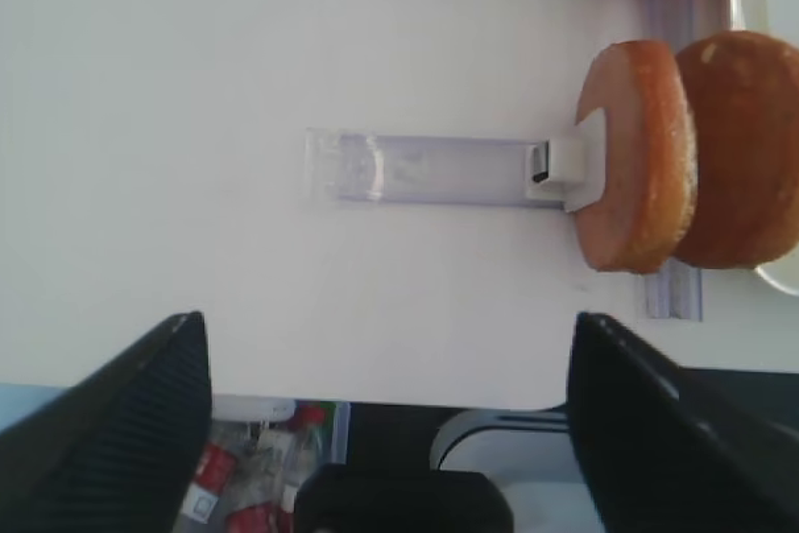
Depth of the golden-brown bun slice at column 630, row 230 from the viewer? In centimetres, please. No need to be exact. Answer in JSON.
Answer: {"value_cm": 23}
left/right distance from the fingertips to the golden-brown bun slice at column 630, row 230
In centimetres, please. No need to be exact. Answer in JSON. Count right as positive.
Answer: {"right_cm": 9}
